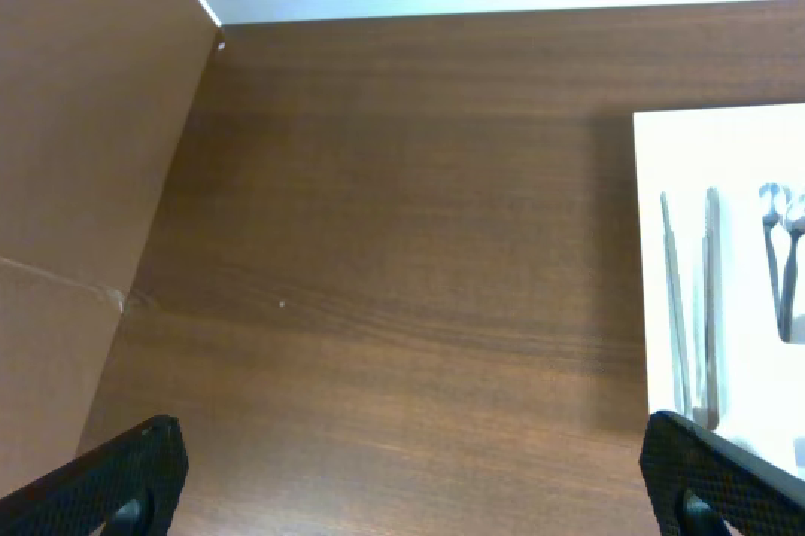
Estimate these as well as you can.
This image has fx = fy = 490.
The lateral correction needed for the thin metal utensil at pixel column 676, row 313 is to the right.
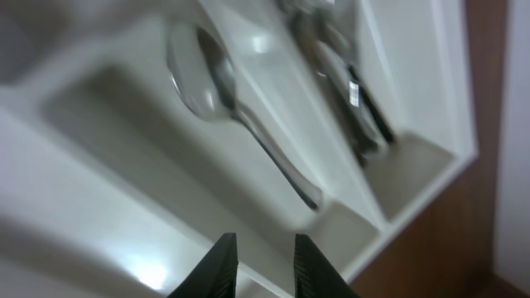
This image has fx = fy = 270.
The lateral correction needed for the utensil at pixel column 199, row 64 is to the left.
